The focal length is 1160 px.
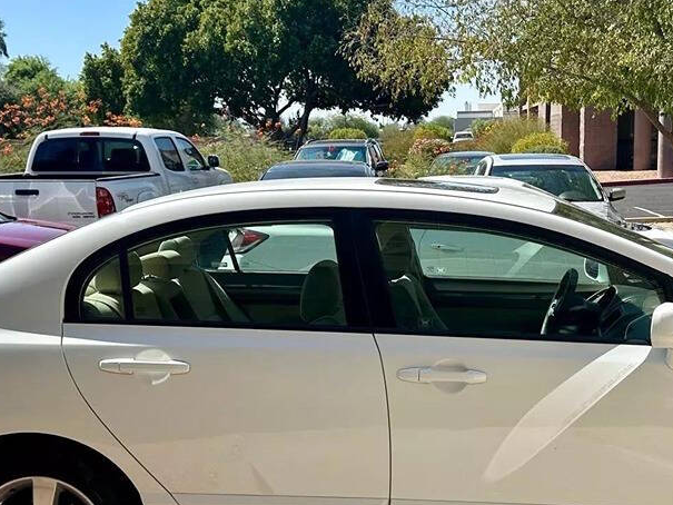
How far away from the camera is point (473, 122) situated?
182 ft

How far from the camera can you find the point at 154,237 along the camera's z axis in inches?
171

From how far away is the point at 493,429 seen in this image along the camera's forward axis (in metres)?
3.99

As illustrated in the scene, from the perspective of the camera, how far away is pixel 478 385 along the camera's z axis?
13.1 feet

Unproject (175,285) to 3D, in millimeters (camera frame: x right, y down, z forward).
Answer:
(-603, 126, 4429)

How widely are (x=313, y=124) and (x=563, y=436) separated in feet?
194

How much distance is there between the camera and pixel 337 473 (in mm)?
4071

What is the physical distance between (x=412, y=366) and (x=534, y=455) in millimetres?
533

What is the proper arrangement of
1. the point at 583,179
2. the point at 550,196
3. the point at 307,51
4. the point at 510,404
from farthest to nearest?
the point at 307,51, the point at 583,179, the point at 550,196, the point at 510,404

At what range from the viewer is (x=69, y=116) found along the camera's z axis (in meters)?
37.1

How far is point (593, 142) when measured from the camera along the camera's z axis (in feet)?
145

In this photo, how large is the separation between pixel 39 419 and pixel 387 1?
1340cm

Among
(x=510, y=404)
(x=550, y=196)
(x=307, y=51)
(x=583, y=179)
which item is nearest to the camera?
(x=510, y=404)

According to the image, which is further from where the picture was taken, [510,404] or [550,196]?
[550,196]

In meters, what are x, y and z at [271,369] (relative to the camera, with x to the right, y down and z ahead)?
(-0.23, 0.41, 4.09)

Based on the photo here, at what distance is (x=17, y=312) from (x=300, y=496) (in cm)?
123

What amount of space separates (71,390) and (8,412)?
0.24 m

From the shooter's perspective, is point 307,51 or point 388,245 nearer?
point 388,245

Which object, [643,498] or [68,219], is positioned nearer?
[643,498]

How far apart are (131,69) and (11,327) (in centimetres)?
5571

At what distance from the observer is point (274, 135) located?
186 ft

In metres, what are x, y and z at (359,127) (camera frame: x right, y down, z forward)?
(1.28, -6.61, 62.05)

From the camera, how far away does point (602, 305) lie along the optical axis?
4.38 meters
